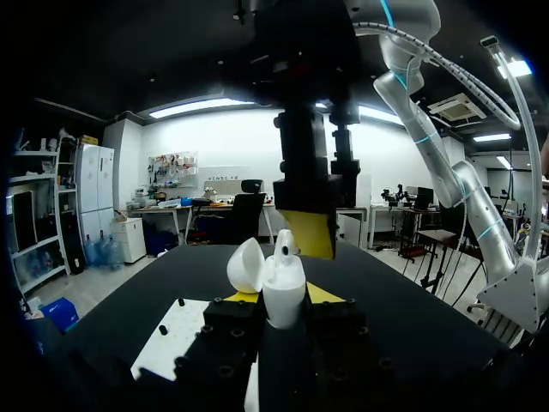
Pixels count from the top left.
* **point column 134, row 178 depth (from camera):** 2628 mm
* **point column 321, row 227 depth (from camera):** 81 mm
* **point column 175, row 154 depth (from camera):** 2798 mm
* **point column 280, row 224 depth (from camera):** 3161 mm
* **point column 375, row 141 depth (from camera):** 3123 mm
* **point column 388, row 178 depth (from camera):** 3194 mm
